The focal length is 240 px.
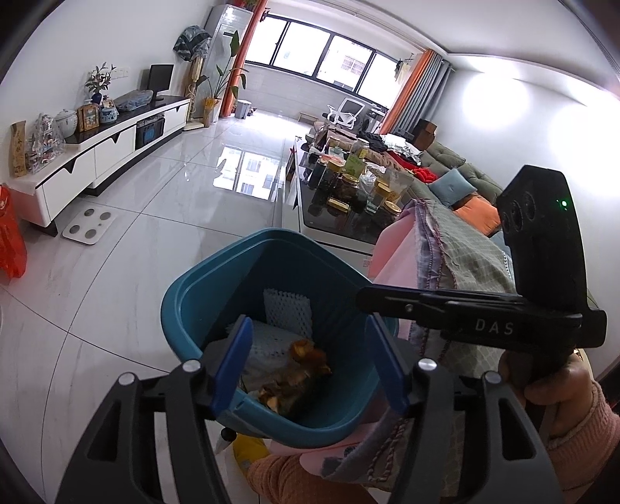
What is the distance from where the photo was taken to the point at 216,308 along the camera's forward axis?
0.27m

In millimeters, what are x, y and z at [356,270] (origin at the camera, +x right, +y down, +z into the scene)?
(53, 14, 280)

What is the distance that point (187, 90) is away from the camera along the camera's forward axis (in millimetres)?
2046

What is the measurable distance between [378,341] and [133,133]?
1946mm

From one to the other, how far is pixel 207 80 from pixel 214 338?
314.2 centimetres

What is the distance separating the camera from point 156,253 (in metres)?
0.97

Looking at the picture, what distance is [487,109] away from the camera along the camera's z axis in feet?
6.40

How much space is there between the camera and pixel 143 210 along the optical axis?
111.7cm

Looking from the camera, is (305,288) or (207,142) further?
(207,142)

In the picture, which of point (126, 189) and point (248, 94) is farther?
point (248, 94)

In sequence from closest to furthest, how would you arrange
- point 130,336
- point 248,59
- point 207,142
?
point 130,336 → point 207,142 → point 248,59

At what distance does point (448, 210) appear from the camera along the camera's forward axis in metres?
0.43

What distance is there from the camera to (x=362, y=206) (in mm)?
1076

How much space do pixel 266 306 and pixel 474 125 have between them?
11.096ft

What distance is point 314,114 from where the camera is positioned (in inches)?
158.41

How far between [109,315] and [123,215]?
65.1 centimetres

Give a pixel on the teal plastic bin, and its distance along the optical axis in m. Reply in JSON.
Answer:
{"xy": [217, 287], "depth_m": 0.247}

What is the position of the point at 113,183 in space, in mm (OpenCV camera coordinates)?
(-1355, -515, 1157)
